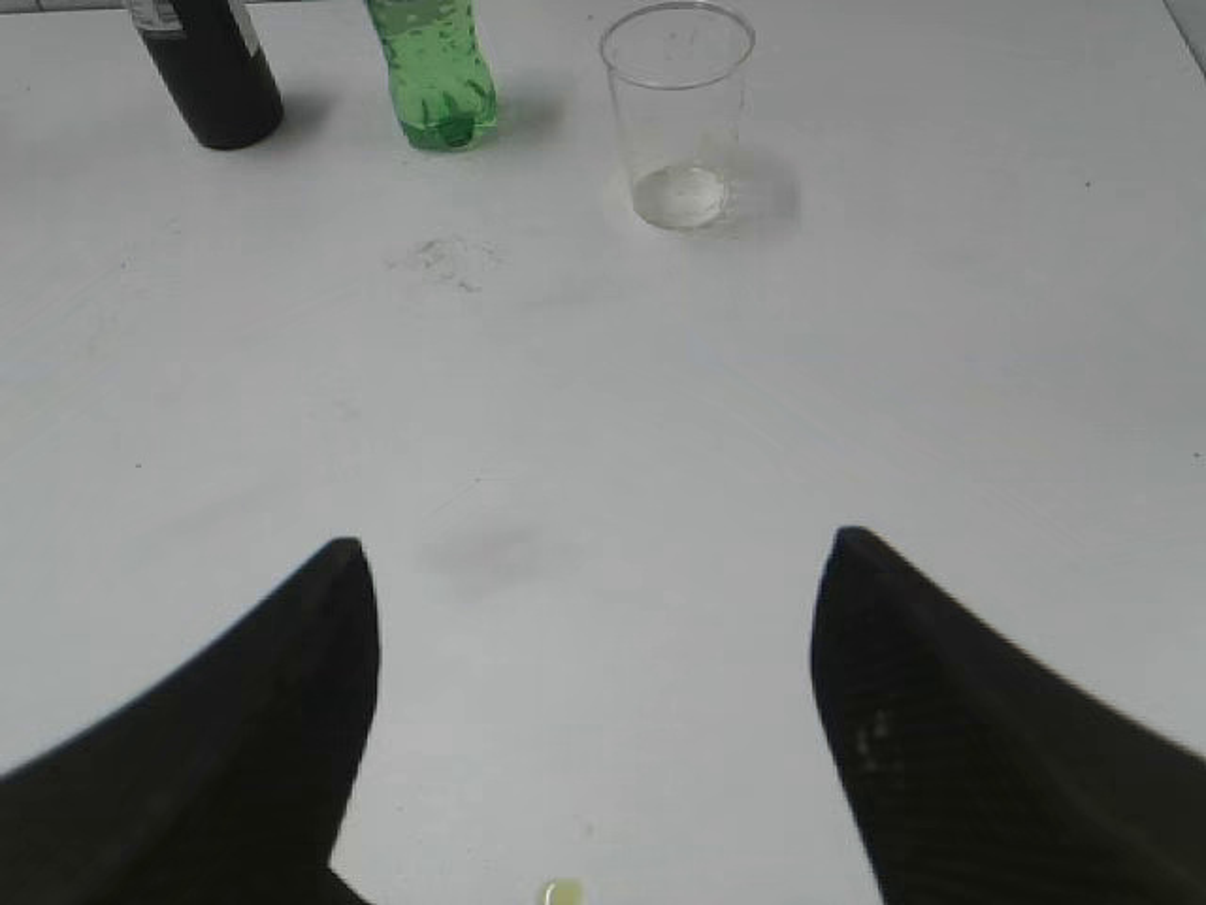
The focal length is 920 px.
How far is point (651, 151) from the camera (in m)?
0.458
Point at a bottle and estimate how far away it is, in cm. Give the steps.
Location: (202, 42)
Edges: (166, 83), (257, 37)
Size in the image = sqrt((257 - 166)**2 + (83 - 37)**2) = 102 px
Physical size ~ 5.8 cm
Distance = focal length * physical size / size in the image = 920 * 5.8 / 102 = 52.3 cm
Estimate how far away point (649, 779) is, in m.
0.322
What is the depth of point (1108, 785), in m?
0.068
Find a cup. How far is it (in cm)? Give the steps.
Location: (675, 55)
Edges: (613, 102), (737, 123)
Size in the image = sqrt((737 - 613)**2 + (123 - 102)**2) = 126 px
Physical size ~ 6.1 cm
Distance = focal length * physical size / size in the image = 920 * 6.1 / 126 = 44.5 cm
